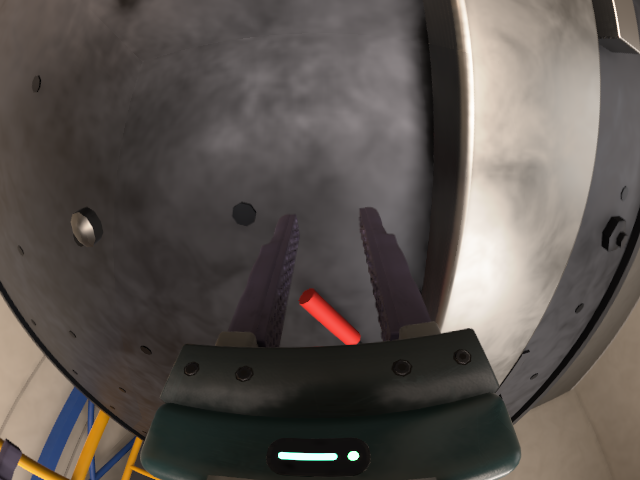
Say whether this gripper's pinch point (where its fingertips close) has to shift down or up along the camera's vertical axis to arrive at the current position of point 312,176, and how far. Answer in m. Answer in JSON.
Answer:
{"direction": "up", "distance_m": 0.043}

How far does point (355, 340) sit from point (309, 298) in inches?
3.34

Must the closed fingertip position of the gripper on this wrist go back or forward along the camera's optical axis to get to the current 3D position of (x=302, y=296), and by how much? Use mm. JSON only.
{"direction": "forward", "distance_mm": 109}

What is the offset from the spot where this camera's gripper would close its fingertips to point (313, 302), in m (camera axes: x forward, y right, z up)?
(0.097, -0.012, -0.075)

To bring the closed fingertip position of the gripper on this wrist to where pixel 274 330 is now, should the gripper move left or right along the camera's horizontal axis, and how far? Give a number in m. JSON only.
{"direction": "left", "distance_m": 0.022}

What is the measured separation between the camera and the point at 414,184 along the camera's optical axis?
0.220 meters

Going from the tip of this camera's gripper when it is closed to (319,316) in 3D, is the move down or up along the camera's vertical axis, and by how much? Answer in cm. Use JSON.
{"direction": "down", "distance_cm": 9.3}

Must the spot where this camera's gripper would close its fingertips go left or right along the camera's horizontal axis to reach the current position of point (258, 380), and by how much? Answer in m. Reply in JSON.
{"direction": "left", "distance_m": 0.020}

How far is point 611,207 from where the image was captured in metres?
0.212

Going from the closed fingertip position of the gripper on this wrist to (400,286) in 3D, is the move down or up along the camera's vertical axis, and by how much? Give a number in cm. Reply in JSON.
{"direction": "down", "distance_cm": 2.8}

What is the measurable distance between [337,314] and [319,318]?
0.87 inches

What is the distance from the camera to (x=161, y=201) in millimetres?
233

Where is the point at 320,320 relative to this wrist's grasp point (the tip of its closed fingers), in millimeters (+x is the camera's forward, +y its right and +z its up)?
(109, -5, -99)

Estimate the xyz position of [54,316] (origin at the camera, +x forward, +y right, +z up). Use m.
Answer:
(0.368, -0.616, -0.177)

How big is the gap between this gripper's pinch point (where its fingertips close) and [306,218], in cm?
7.5

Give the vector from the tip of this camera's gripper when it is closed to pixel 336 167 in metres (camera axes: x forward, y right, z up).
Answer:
(0.048, 0.008, 0.050)

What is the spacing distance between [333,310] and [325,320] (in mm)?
14

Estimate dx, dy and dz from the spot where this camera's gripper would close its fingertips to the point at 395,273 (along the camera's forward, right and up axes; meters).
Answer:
(-0.068, 0.024, -0.024)

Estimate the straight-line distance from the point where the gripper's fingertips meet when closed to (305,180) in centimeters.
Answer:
7.0

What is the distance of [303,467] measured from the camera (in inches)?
1.35
